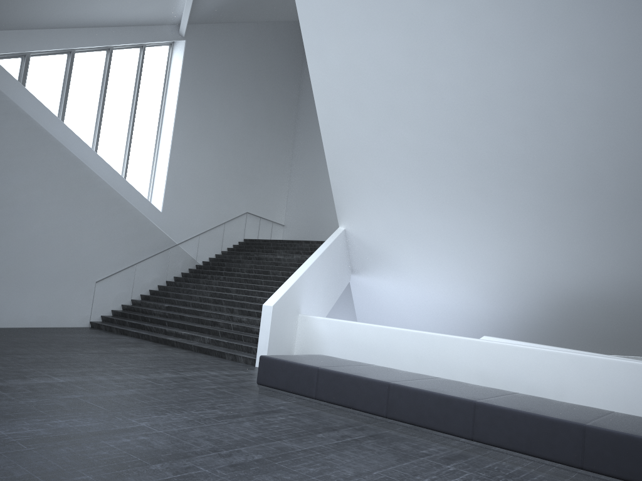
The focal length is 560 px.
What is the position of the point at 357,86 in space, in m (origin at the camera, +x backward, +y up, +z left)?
(-12.36, 3.42, -0.82)

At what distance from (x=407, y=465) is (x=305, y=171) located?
20.9m

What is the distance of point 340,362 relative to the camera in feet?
28.4

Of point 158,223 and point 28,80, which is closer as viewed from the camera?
point 28,80

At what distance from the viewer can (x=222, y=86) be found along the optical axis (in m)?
20.7

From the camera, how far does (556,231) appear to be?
11.4m

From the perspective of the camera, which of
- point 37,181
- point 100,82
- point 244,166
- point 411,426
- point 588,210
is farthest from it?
point 244,166

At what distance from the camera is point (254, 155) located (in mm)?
23095

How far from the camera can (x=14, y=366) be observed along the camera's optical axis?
8.40 meters

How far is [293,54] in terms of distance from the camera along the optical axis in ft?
84.5

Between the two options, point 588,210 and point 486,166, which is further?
point 486,166

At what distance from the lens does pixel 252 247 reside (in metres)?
21.3

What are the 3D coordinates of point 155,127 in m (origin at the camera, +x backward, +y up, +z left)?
(-18.43, 3.75, 5.48)

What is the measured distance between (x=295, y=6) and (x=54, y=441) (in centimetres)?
2203

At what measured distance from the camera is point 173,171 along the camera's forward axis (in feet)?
60.6

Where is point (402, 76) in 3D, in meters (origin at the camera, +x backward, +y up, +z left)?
(-11.31, 3.33, -1.65)

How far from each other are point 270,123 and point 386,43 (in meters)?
13.7

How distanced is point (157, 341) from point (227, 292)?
11.0ft

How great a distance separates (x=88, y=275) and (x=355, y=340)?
806cm

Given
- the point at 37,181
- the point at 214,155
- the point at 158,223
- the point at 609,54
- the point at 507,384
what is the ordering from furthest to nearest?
the point at 214,155 > the point at 158,223 > the point at 37,181 > the point at 507,384 > the point at 609,54

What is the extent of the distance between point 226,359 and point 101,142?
8339 millimetres

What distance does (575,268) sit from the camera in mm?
11803

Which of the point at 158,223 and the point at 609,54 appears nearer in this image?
the point at 609,54
